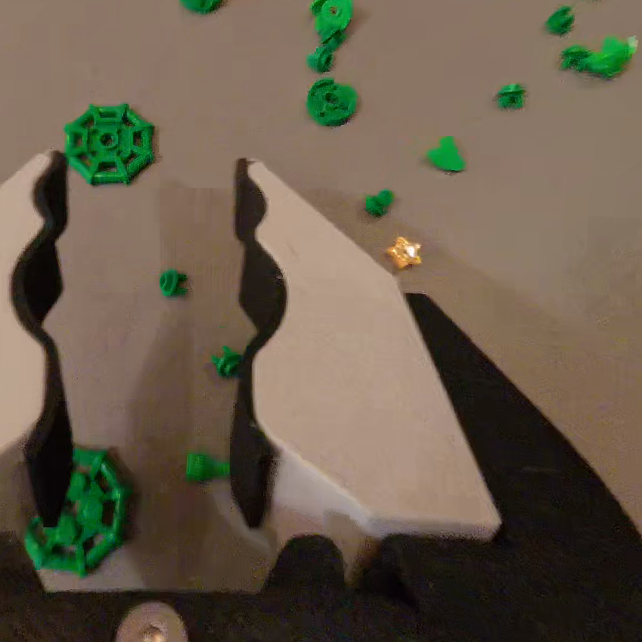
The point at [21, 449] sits 6.6 centimetres from the camera.
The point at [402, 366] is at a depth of 8.9 centimetres.
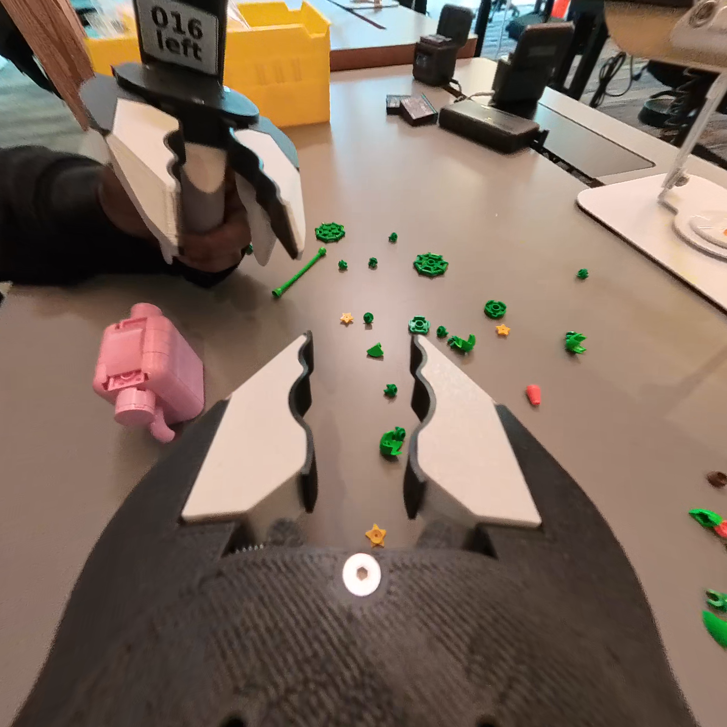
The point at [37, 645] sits 12.9 centimetres from the camera.
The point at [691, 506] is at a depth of 15.8 centimetres.
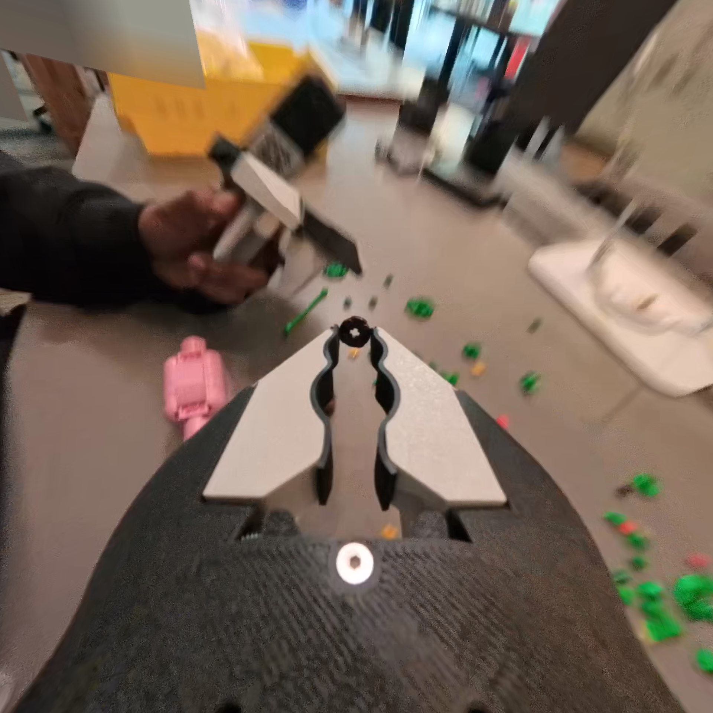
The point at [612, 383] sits 28.9 centimetres from the camera.
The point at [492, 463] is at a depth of 7.1 centimetres.
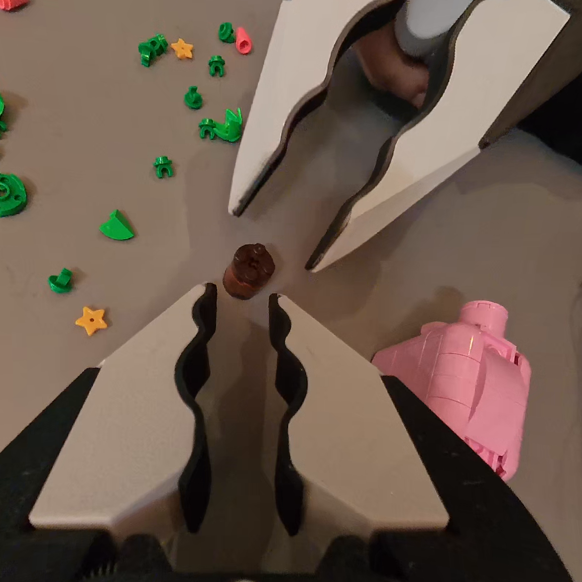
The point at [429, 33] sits 16.7 centimetres from the camera.
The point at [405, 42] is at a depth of 17.7 centimetres.
